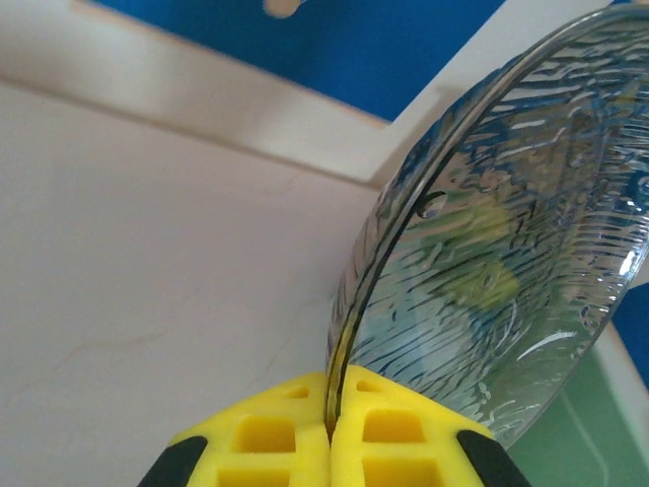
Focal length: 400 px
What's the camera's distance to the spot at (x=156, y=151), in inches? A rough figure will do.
20in
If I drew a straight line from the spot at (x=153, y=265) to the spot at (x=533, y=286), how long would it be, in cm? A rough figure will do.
38cm
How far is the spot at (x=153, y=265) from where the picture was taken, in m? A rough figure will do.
0.42m
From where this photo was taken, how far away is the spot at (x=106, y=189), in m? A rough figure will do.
0.44m
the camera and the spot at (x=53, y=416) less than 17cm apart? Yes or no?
No
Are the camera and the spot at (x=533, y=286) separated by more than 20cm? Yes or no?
No
